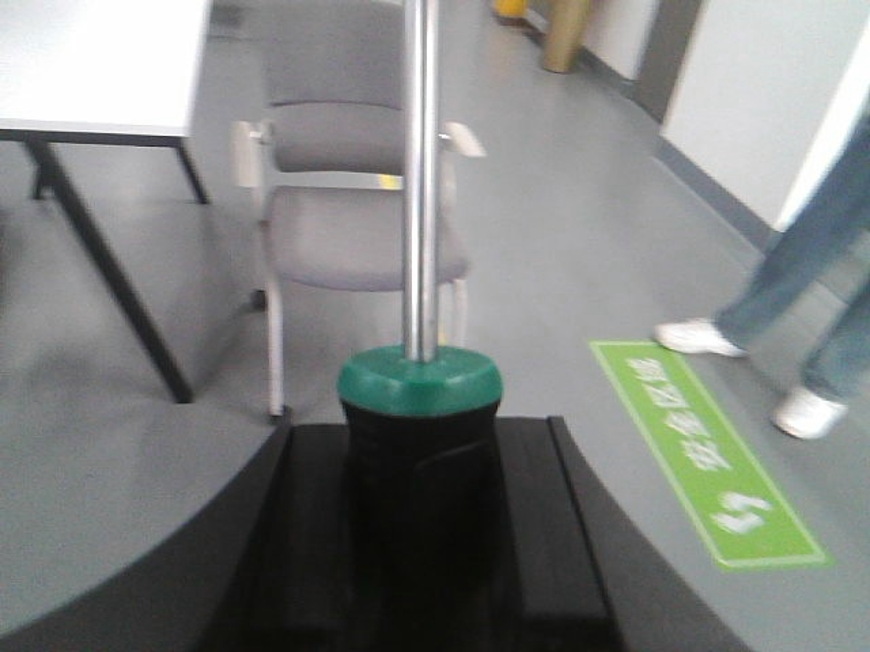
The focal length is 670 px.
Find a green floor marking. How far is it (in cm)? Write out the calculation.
Location: (707, 457)
Endpoints: (613, 341), (778, 567)
Size in the image = √((778 − 613)² + (567 − 341)²) = 280 px
Actual size ≈ 76.3 cm
Depth = focal length × actual size ÷ size in the image = 670 × 76.3 ÷ 280 = 182.6 cm
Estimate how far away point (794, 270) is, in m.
1.722
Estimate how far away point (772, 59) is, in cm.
263.5
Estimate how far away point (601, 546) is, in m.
0.079
